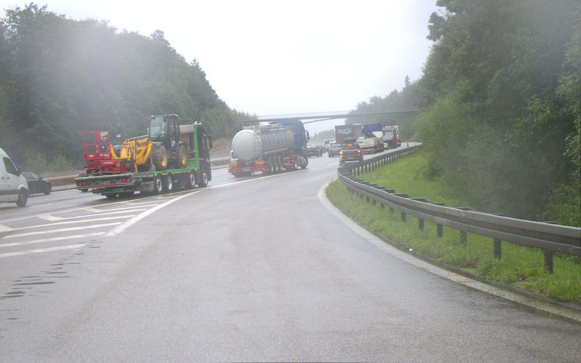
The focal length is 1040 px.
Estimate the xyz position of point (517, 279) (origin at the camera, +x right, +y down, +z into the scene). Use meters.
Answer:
(2.73, 1.20, 12.35)

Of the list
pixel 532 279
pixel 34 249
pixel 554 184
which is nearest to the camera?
pixel 532 279

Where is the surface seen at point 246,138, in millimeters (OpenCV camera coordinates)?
(-2671, -2507, 66402)

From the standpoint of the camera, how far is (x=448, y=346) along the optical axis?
849 centimetres

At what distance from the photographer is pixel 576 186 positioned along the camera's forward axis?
2430 cm

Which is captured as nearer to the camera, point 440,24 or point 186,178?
point 440,24

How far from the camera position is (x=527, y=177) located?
2818 cm

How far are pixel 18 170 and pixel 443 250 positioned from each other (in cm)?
2932

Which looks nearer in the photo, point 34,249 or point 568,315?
point 568,315

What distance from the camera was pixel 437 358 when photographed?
795cm

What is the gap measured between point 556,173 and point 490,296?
15554 millimetres

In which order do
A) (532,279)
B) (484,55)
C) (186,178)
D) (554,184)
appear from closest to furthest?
(532,279) < (554,184) < (484,55) < (186,178)

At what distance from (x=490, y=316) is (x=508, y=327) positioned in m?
0.67

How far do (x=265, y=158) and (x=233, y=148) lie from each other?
2183 mm

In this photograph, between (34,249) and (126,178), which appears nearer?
(34,249)

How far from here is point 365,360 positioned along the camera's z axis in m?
7.93

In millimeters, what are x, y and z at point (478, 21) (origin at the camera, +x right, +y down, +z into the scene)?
(5482, -4499, 29923)

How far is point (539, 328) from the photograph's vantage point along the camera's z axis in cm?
931

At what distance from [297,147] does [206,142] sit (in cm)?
2237

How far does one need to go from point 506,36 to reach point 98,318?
21333mm

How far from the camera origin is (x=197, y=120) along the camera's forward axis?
50992 mm

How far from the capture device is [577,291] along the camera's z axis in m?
10.7

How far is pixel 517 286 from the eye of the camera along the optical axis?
12044 millimetres
